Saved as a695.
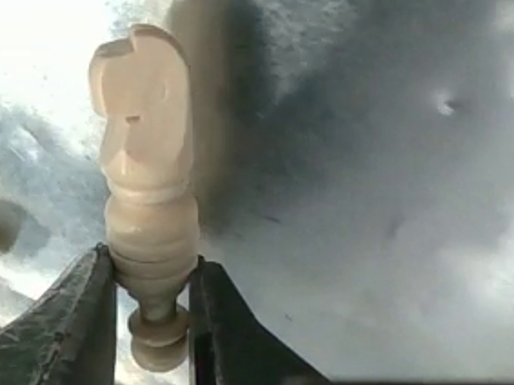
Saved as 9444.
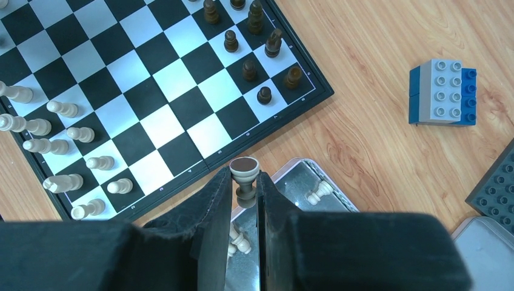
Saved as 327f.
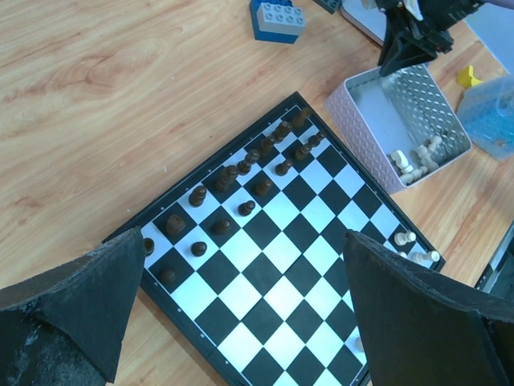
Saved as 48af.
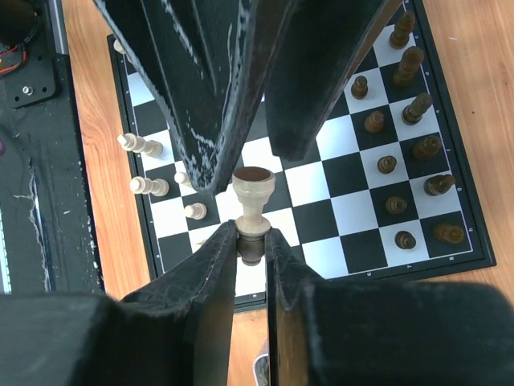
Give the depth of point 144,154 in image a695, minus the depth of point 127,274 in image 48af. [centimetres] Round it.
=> -26 centimeters
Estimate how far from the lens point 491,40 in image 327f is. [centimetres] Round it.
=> 77 centimeters
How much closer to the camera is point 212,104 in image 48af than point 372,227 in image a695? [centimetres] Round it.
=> 6 centimeters
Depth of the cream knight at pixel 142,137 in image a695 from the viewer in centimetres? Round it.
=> 12 centimeters
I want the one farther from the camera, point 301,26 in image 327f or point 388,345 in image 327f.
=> point 301,26 in image 327f
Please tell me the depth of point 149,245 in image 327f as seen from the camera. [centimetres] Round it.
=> 34 centimeters
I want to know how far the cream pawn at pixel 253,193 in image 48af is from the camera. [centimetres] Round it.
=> 13 centimeters
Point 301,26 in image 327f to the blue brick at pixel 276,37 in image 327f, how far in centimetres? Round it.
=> 4 centimeters
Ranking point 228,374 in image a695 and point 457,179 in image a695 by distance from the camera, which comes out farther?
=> point 457,179 in image a695
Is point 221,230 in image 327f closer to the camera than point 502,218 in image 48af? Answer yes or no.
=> no
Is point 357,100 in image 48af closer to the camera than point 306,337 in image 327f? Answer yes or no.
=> yes
